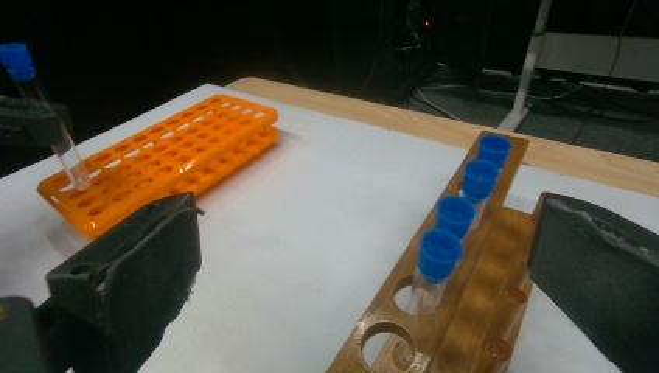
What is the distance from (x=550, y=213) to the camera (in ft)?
0.240

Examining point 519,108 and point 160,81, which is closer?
point 160,81

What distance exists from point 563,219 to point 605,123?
6.200ft

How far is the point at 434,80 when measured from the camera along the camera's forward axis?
205.3 cm

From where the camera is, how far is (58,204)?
317mm

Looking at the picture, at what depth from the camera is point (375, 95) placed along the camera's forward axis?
5.544 feet

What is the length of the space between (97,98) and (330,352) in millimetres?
1169

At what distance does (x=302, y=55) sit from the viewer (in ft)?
5.297

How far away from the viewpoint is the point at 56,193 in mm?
327

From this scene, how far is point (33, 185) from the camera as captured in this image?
43.4 cm

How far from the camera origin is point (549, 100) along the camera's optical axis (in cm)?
167.9

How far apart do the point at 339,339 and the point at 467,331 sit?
0.277ft

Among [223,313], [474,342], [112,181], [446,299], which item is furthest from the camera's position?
[112,181]

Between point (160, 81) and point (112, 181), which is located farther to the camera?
point (160, 81)

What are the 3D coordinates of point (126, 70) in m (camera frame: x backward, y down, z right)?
(-1.115, -0.384, -0.672)

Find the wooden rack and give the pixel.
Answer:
(467, 286)

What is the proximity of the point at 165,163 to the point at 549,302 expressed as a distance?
36.1 centimetres

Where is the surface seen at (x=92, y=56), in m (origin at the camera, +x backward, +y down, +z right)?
(-1.017, -0.393, -0.717)
